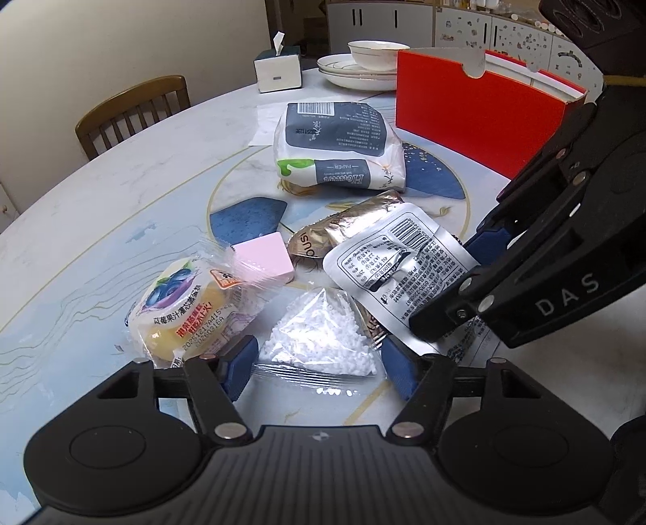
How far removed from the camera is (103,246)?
25.2cm

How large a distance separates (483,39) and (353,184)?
1999mm

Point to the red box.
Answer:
[481, 121]

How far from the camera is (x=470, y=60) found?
0.378 metres

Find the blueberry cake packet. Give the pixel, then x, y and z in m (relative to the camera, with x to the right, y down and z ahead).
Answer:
[186,307], at (-0.067, 0.019, 0.141)

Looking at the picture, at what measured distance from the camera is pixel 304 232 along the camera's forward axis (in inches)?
7.98

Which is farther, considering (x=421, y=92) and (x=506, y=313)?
(x=421, y=92)

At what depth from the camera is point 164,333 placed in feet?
0.446

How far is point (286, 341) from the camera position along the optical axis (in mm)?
155

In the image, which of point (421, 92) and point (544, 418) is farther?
point (421, 92)

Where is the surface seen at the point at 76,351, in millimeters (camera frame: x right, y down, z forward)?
(-190, 64, 174)

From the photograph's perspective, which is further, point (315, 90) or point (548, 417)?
point (315, 90)

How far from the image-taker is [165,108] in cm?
92.3

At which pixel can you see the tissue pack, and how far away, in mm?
[339, 150], 251 mm

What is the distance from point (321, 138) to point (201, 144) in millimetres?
222

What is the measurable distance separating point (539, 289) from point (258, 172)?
0.288 meters

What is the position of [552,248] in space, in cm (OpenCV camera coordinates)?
(6.4, -0.6, 6.5)

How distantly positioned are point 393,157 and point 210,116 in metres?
0.372

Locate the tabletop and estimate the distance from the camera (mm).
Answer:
(121,194), 316 mm

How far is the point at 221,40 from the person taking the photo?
0.949 meters

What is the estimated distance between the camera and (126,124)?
2.887 feet
